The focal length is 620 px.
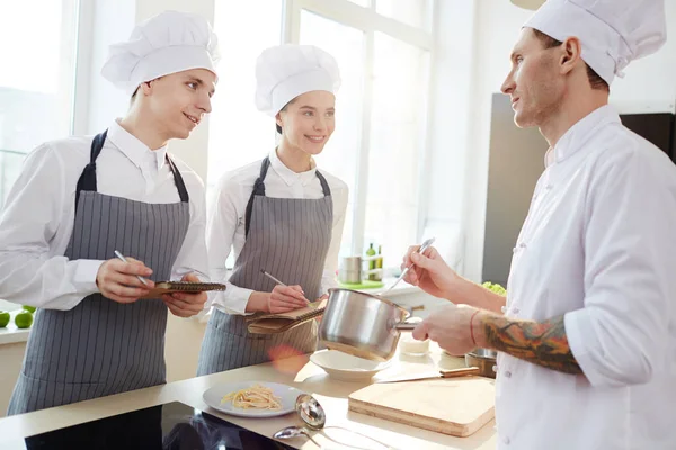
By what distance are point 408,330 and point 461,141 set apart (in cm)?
415

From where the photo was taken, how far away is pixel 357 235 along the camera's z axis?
189 inches

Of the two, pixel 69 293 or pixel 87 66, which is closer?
pixel 69 293

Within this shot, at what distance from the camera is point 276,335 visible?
232cm

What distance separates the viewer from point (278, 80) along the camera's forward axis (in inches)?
101

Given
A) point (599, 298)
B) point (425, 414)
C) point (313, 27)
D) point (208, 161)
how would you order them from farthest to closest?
1. point (313, 27)
2. point (208, 161)
3. point (425, 414)
4. point (599, 298)

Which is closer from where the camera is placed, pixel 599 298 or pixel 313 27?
pixel 599 298

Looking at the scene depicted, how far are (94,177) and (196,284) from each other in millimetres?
560

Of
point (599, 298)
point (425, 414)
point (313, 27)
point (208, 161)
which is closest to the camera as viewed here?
point (599, 298)

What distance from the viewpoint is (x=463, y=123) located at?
5305 mm

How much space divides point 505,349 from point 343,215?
1622mm

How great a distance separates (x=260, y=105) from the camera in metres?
2.68

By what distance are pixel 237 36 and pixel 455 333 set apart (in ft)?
9.42

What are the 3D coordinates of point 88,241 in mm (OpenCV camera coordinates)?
(-725, 47, 1802)

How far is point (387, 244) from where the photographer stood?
523 centimetres

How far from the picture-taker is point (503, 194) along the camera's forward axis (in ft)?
14.5

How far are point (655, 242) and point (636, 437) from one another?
0.36 meters

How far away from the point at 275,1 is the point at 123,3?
129 cm

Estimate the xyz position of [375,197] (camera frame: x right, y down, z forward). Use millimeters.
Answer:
(309, -226, 5070)

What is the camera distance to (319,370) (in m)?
2.02

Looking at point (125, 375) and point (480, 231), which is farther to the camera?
point (480, 231)

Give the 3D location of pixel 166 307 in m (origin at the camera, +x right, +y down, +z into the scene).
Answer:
(-0.55, 0.26, 1.97)

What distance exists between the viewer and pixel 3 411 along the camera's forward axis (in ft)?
8.26
